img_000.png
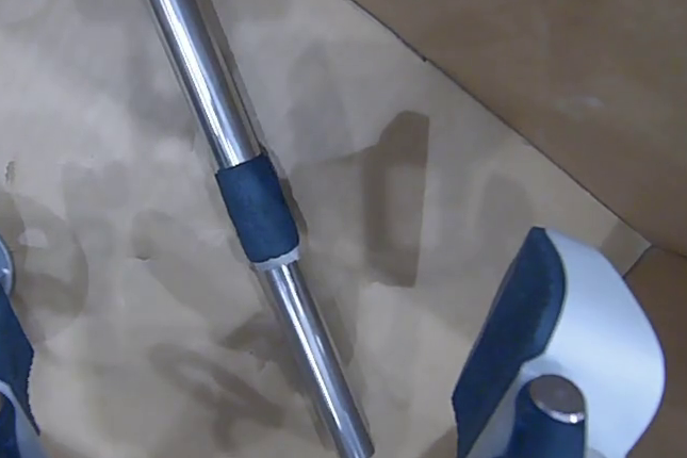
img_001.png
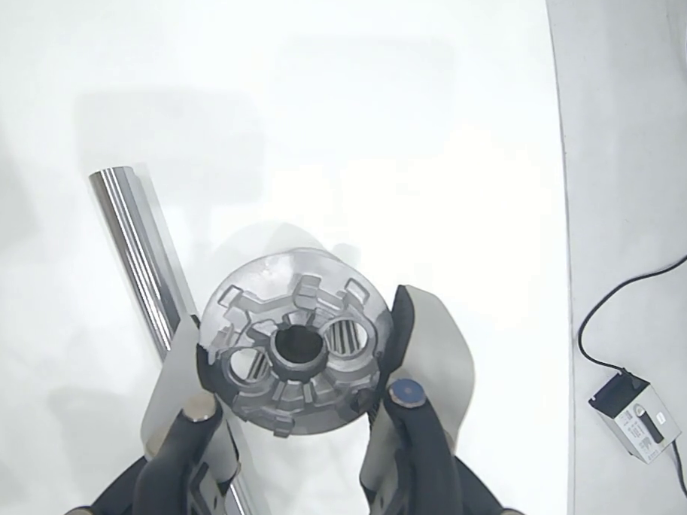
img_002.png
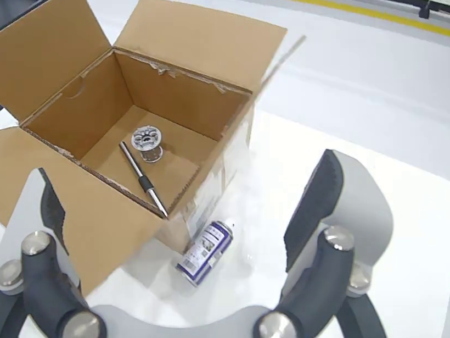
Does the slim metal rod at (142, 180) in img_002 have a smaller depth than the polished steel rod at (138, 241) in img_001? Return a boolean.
false
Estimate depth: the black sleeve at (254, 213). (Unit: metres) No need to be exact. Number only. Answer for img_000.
0.17
